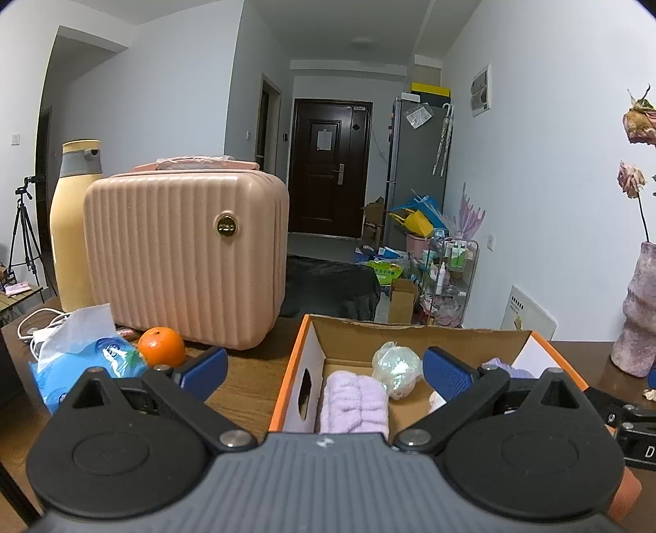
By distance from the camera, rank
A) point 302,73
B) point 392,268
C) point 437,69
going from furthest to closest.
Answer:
point 302,73 → point 437,69 → point 392,268

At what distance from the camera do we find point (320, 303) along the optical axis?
1209 millimetres

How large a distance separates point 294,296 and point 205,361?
3.661 feet

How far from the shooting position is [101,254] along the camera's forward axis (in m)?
0.358

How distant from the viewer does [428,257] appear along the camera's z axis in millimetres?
2169

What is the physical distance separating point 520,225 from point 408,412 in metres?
1.357

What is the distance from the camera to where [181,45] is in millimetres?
2049

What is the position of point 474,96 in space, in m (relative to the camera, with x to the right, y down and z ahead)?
(1.096, -1.314, 1.806)

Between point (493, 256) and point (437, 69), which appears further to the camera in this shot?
point (437, 69)

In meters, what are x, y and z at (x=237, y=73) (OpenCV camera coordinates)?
(-0.798, -1.791, 2.232)

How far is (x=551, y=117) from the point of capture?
936mm

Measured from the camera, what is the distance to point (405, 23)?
232.1 centimetres

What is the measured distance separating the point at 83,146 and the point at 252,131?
290.9cm

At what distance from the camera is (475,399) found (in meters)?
0.074

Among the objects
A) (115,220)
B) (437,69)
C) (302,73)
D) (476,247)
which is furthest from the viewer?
(302,73)

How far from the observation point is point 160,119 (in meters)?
2.292

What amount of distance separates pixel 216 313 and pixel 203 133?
2.509 m

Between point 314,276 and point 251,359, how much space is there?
0.821m

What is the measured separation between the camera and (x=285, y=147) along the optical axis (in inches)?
165.52

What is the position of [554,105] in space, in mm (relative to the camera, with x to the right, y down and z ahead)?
(974, -720, 885)

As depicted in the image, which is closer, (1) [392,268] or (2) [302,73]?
(1) [392,268]

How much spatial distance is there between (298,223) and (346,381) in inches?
181.83

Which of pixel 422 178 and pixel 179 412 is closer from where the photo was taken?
pixel 179 412
